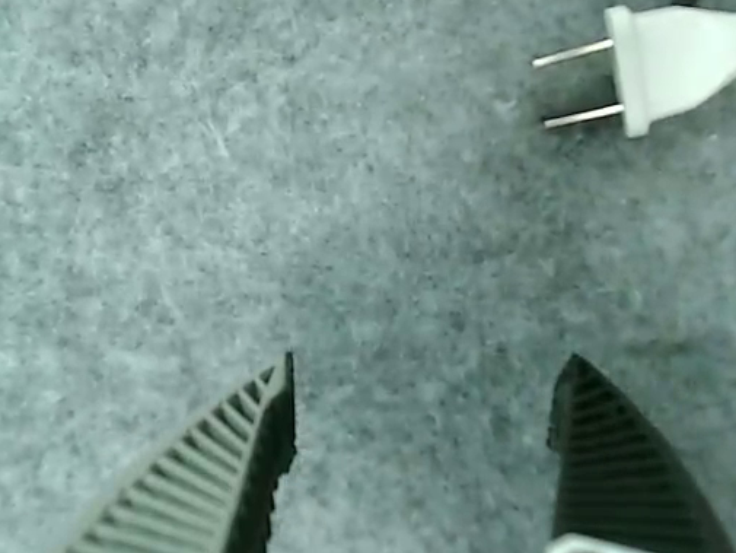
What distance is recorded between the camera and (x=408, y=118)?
139mm

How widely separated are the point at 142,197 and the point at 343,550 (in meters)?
0.085

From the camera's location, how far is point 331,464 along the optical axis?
0.138 meters

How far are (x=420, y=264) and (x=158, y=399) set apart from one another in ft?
0.204

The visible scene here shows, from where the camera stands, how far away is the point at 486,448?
0.448 feet

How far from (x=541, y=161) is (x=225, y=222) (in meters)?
0.068

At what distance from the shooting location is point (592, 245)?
0.137 meters

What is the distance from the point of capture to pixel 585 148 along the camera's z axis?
0.137 metres

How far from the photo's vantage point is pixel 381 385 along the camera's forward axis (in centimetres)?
13.8

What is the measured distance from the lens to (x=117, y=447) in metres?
0.140

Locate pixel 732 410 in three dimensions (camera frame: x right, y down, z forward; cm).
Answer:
(7.4, 2.7, 13.5)

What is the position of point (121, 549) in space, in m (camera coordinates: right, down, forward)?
(-0.029, 0.033, 0.079)

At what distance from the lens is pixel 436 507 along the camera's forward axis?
0.448 feet

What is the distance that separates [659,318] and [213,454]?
93mm

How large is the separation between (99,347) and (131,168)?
39 mm

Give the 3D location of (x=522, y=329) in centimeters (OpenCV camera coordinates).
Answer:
(3.2, 1.1, 13.7)

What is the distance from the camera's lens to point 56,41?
142 millimetres

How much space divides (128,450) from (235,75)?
0.082 meters
